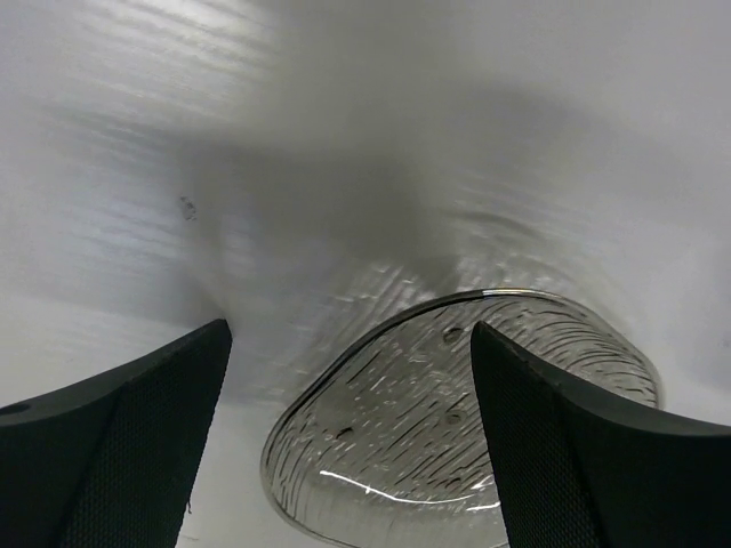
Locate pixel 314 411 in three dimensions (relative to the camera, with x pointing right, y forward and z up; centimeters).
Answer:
(-2.0, 17.4, -5.2)

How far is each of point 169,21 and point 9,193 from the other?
0.208ft

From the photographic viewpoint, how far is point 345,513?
0.21 meters

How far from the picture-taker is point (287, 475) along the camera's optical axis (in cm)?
19.2

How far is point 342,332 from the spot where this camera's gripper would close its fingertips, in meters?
0.006

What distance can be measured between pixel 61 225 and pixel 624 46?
161 mm

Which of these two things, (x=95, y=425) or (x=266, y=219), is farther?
(x=266, y=219)

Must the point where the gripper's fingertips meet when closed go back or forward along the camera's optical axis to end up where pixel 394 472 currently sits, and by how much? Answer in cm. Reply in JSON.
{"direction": "forward", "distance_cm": 5.0}

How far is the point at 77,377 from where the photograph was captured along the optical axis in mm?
151

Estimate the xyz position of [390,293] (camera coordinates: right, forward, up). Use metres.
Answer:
(0.008, 0.149, -0.005)

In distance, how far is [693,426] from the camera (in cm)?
6.7

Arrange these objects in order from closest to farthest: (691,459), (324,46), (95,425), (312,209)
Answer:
(691,459)
(95,425)
(324,46)
(312,209)

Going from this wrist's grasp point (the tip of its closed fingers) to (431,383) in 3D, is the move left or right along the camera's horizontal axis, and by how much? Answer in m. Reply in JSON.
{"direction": "right", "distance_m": 0.031}

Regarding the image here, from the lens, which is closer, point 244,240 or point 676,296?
point 244,240

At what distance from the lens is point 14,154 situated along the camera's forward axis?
4.46 inches

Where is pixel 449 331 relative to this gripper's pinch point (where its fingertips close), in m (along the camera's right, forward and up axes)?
(0.036, 0.011, -0.002)

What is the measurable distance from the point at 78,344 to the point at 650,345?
210mm

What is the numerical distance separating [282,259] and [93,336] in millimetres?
68

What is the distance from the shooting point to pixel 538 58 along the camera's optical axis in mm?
117

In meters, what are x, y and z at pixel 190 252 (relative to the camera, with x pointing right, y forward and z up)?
(-0.052, 0.133, 0.008)

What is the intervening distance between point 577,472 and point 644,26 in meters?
0.11

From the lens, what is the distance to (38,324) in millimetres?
139

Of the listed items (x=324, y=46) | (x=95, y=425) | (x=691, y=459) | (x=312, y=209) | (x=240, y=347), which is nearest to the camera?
(x=691, y=459)

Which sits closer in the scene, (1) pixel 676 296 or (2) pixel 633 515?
(2) pixel 633 515

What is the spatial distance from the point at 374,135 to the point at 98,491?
10.1cm

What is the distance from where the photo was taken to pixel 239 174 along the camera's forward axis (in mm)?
123

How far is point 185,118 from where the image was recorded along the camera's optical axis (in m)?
0.11
